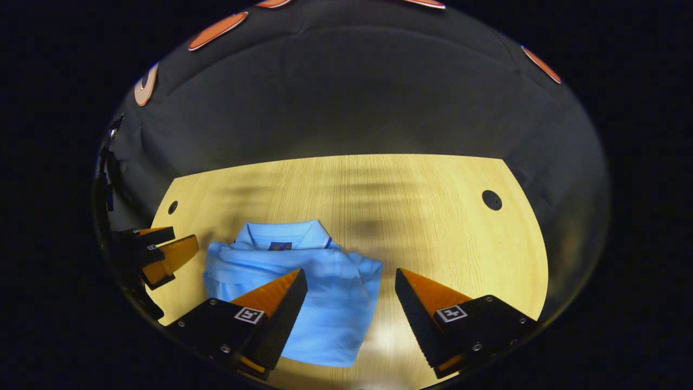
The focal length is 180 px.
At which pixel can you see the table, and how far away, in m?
[433,216], 0.284 m

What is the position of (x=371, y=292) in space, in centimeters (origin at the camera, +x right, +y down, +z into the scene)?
(3.3, 15.0, 21.1)

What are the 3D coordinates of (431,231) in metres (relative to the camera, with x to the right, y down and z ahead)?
(0.143, 0.061, 0.266)

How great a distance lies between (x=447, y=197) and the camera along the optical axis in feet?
1.01

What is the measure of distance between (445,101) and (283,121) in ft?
1.07

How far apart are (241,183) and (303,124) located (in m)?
0.23

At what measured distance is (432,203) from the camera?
0.990 feet

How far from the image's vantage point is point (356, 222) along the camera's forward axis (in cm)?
29.2

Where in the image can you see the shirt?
[325,309]

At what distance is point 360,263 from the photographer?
240 millimetres

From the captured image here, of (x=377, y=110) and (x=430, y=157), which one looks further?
(x=430, y=157)

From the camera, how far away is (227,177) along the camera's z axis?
1.333 feet

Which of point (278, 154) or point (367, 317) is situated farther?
point (278, 154)

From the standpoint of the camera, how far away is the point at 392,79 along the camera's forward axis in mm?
218

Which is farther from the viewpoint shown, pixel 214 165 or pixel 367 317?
pixel 214 165

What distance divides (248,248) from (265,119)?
283 mm

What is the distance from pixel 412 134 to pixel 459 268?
315mm

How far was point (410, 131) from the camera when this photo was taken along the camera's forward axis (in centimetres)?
33.1

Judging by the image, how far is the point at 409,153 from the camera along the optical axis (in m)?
0.40
